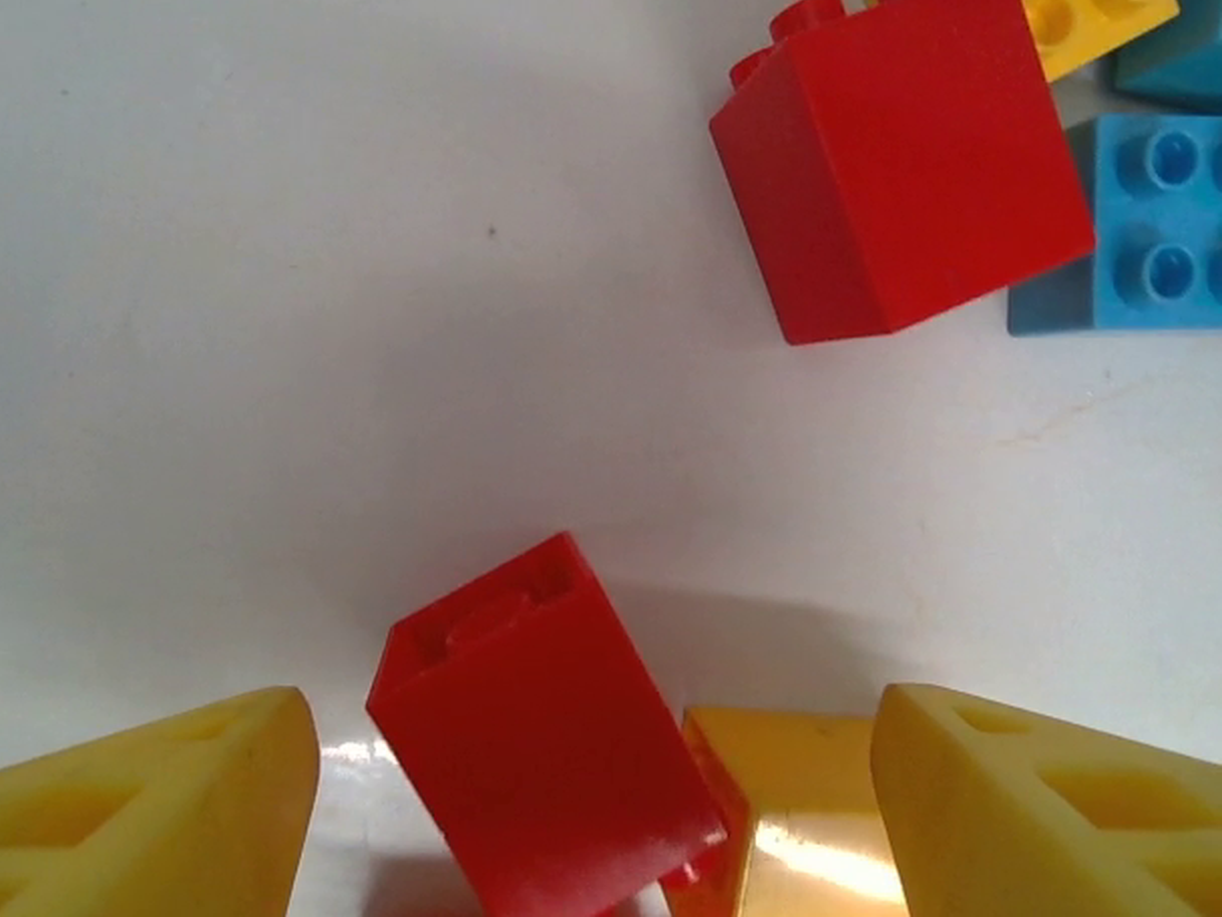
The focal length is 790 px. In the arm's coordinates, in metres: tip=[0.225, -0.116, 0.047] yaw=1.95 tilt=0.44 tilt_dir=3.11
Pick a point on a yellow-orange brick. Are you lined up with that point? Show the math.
Yellow-orange brick: pixel (780, 807)
Spot straight below the gripper: (590, 721)
Gap right in the picture ≈ 0.025 m
Gap up in the picture ≈ -0.014 m
Picture right, in the arm's axes = (cos(yaw), sin(yaw)) = (cos(1.95), sin(1.95)) = (-0.370, 0.929)
Picture up, in the arm's axes = (-sin(yaw), cos(yaw)) = (-0.929, -0.370)
Move = gap right × picture right + gap up × picture up = 0.025 × (-0.370, 0.929) + (-0.014) × (-0.929, -0.370) = (0.004, 0.028) m
Goal = tip + move = (0.225, -0.116) + (0.004, 0.028) = (0.229, -0.088) m
Distance to move = √(0.004² + 0.028²) = 0.028 m
Lined up (within 0.02 m)? 0.028 ≥ 0.02, so no
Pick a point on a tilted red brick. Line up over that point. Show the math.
Tilted red brick: pixel (541, 737)
Spot straight below the gripper: (590, 721)
Gap right in the picture ≈ -0.006 m
Gap up in the picture ≈ -0.002 m
Picture right, in the arm's axes = (cos(yaw), sin(yaw)) = (cos(1.95), sin(1.95)) = (-0.370, 0.929)
Picture up, in the arm's axes = (-sin(yaw), cos(yaw)) = (-0.929, -0.370)
Move = gap right × picture right + gap up × picture up = -0.006 × (-0.370, 0.929) + (-0.002) × (-0.929, -0.370) = (0.004, -0.005) m
Goal = tip + move = (0.225, -0.116) + (0.004, -0.005) = (0.229, -0.121) m
Distance to move = √(0.004² + (-0.005)²) = 0.006 m
Already lined up (within 0.02 m)? 0.006 < 0.02, so yes
